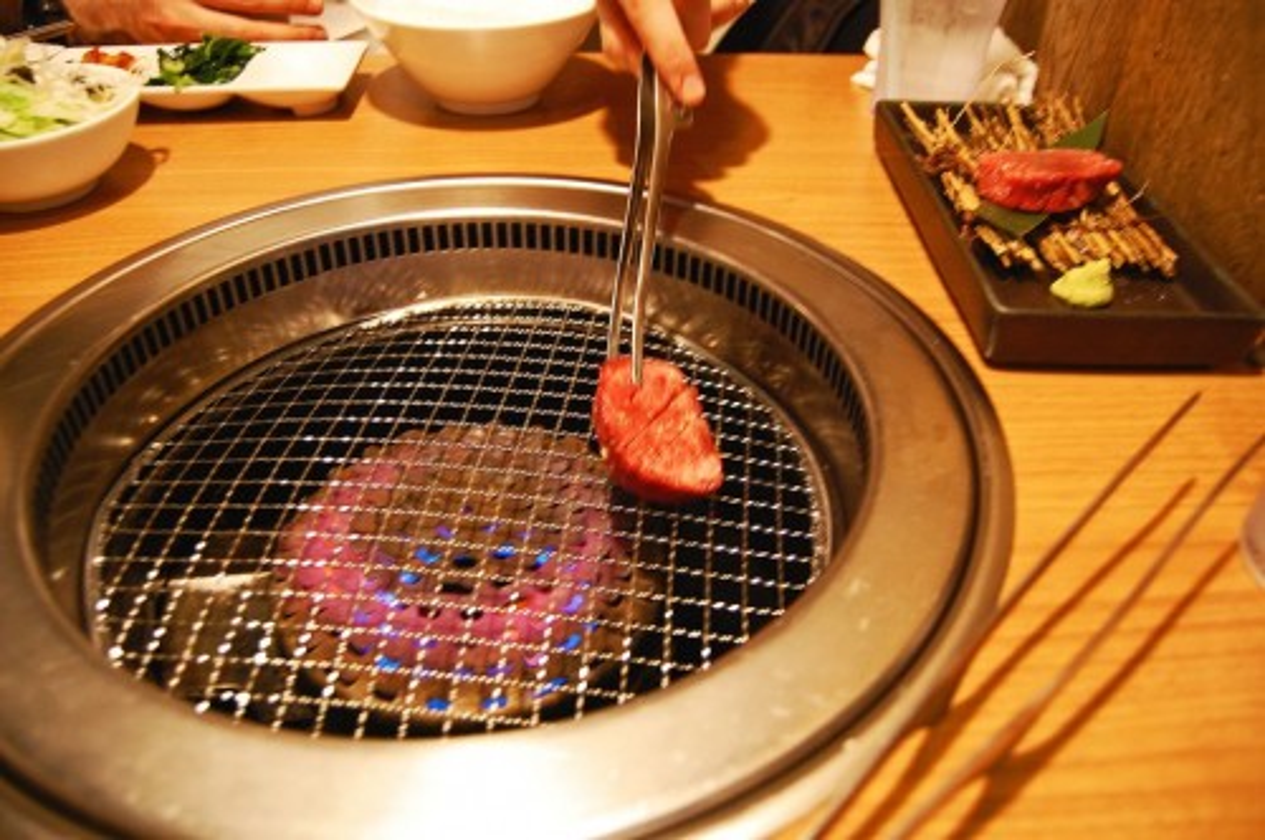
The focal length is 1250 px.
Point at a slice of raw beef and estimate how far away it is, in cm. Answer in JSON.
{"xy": [656, 433], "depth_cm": 51.1}
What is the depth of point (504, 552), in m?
0.498
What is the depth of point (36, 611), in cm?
41.8
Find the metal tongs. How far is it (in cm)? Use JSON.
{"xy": [643, 206], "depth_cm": 58.6}
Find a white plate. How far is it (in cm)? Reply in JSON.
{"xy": [261, 77], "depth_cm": 71.6}
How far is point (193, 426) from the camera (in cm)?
56.5
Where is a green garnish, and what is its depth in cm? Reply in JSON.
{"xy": [203, 61], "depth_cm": 72.0}
